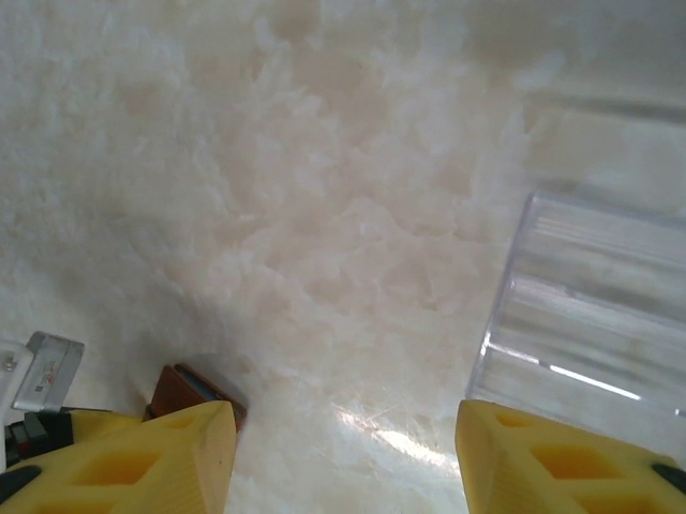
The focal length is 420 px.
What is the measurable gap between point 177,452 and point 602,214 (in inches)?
8.37

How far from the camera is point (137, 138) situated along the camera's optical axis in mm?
334

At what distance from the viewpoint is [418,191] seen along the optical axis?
0.242 m

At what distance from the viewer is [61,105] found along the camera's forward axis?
37.1cm

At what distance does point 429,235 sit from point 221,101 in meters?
0.176

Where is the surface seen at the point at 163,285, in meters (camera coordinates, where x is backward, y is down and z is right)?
(-0.333, 0.019, -0.142)

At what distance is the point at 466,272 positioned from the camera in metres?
0.234

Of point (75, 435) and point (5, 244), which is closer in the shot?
point (75, 435)

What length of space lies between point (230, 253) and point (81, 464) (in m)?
0.243

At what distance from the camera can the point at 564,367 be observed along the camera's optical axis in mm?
216

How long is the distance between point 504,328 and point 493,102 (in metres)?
0.121

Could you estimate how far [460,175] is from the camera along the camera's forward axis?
232 mm

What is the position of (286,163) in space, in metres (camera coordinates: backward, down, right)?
(-0.278, -0.065, -0.037)

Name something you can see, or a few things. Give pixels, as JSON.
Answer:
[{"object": "clear plastic tray", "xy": [584, 321]}]

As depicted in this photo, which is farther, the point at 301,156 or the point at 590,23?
the point at 301,156

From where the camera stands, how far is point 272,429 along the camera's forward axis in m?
0.298

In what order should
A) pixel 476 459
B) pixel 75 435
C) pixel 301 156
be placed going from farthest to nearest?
pixel 75 435 > pixel 301 156 > pixel 476 459

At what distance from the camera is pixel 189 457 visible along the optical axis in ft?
0.225
